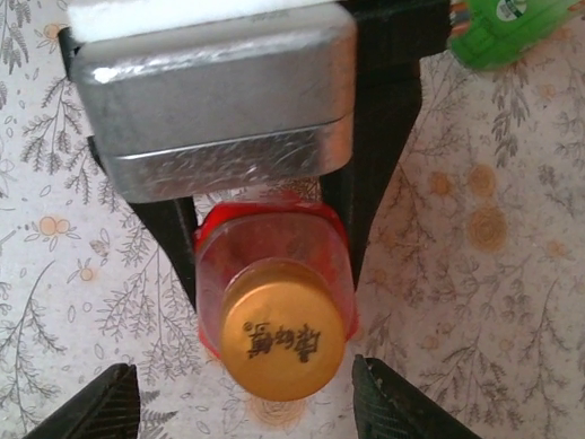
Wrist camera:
<question>To avoid crossing, the arm entering from the image's right edge should take which object, the orange cap @ (280, 337) or the green bottle @ (512, 10)?</question>
<answer>the green bottle</answer>
<question>If the green bottle @ (512, 10) stays put and the red bottle @ (269, 242) is nudged so they separate, which way is the red bottle @ (269, 242) nudged, left or right, as the camera sees it?</question>
<answer>left</answer>
<question>If the red bottle @ (269, 242) were perfectly sharp in this shot, would any blur on the orange cap @ (280, 337) come from it being behind the focus or in front of the focus?</question>
<answer>in front of the focus</answer>
